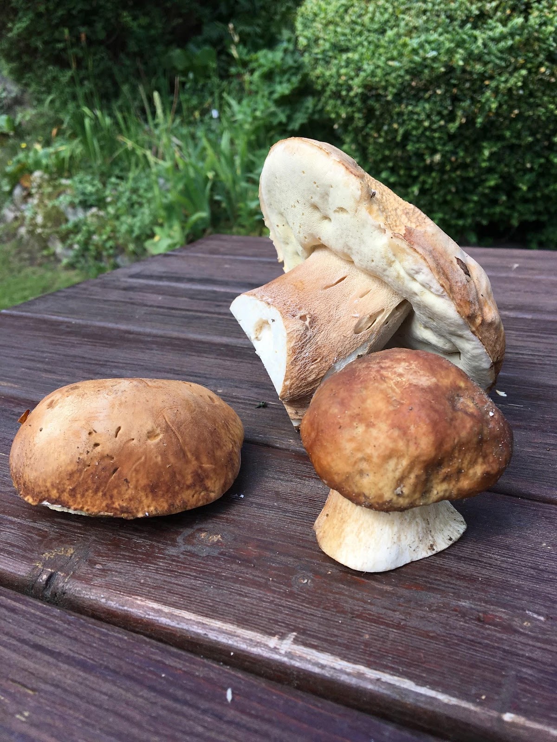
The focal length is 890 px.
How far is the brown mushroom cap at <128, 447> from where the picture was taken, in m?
Around 0.381m.
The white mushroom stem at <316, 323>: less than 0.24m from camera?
nope
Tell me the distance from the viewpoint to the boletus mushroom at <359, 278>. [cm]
That's 44.7cm.
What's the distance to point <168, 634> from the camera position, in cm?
I'd estimate 34.7cm.
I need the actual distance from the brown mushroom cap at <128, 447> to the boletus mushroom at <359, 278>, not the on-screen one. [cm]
They're about 14.8cm apart.
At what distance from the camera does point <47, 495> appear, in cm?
Around 38.2cm.
